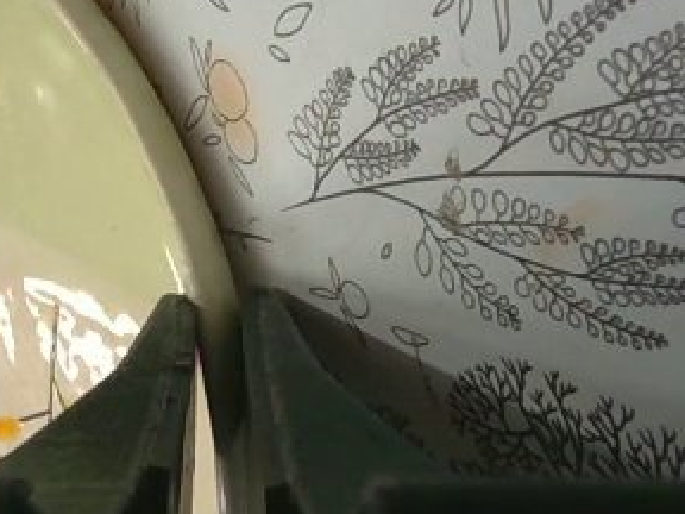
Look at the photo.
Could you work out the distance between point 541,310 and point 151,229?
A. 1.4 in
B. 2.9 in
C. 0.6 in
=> B.
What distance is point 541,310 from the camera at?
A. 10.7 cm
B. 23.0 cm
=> A.
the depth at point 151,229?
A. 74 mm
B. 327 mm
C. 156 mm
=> C.
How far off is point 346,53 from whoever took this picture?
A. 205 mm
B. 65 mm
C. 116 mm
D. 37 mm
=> C.
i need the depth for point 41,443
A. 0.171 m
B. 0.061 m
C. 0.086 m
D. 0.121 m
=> C.
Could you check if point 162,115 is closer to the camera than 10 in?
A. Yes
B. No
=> A.
